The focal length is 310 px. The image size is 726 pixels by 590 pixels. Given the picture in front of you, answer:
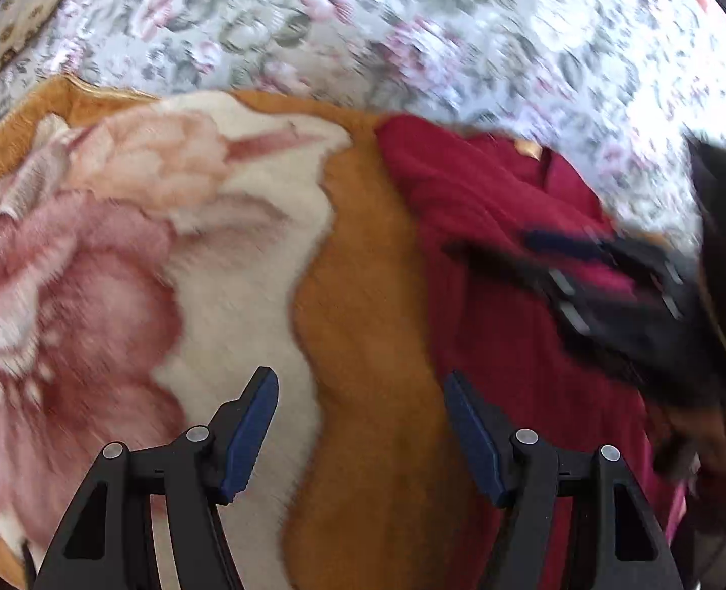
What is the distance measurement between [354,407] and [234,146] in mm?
206

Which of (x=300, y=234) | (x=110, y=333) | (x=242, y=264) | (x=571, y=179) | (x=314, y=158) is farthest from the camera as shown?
(x=571, y=179)

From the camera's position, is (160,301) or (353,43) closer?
(160,301)

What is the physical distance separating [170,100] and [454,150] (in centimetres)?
26.5

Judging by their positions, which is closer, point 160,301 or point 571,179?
point 160,301

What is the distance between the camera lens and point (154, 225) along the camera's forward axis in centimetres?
15.1

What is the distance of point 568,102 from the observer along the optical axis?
0.267 m

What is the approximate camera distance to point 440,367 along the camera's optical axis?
0.507 ft

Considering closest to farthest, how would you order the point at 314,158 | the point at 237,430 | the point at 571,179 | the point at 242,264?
the point at 237,430, the point at 242,264, the point at 314,158, the point at 571,179

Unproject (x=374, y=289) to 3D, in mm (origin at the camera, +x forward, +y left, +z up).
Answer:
(173, -6, 3)

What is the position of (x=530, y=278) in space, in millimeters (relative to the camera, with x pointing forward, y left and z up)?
(144, -87, 9)

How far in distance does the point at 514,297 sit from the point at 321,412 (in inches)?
5.06

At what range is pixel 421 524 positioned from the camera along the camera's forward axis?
0.115 m

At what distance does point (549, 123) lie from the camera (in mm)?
287

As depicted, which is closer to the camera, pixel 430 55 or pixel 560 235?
pixel 560 235

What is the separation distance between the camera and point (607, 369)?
0.096 meters

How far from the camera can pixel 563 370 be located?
16.4 centimetres

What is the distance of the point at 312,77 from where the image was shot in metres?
0.262

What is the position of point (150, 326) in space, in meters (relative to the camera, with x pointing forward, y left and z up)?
(0.124, 0.102, -0.015)

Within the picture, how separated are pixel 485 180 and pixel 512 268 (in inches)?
4.03

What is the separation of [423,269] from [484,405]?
115 mm

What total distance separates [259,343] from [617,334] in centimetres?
15.8

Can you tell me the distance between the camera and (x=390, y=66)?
25.4 cm
